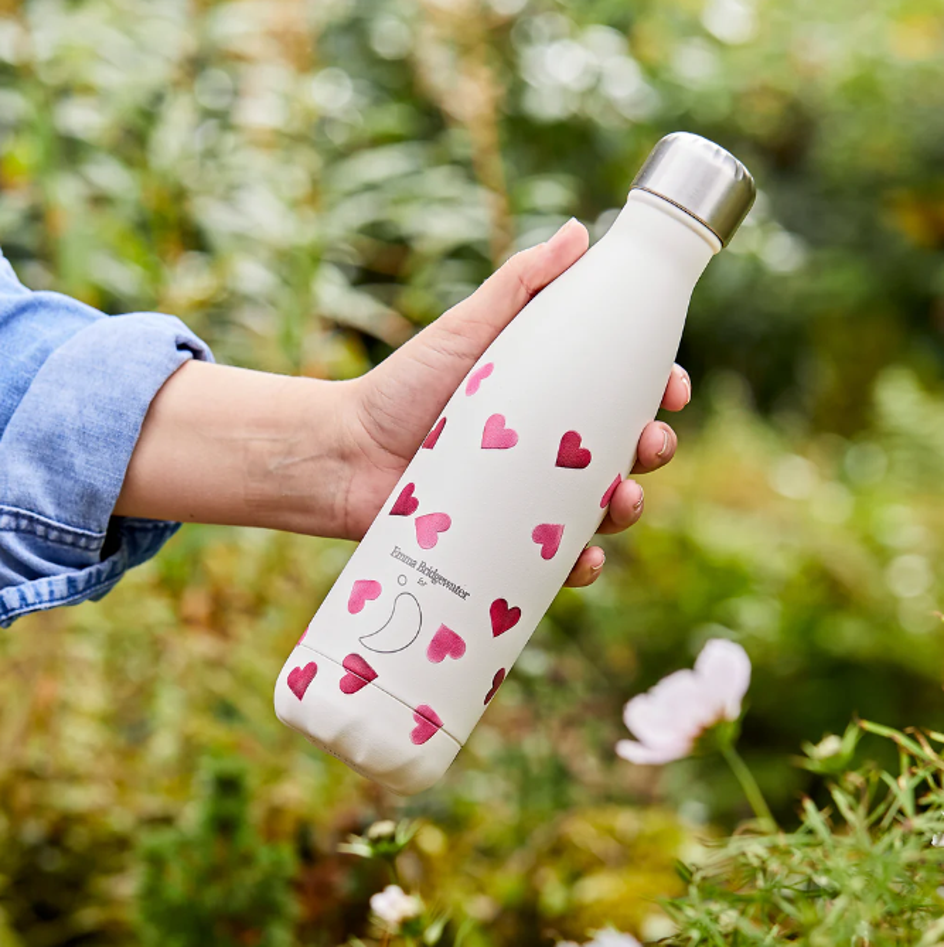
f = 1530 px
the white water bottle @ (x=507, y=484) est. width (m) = 0.065
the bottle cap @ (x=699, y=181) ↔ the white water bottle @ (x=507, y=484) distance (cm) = 12.7
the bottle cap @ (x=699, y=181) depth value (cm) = 53.8
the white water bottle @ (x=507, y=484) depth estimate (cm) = 52.9
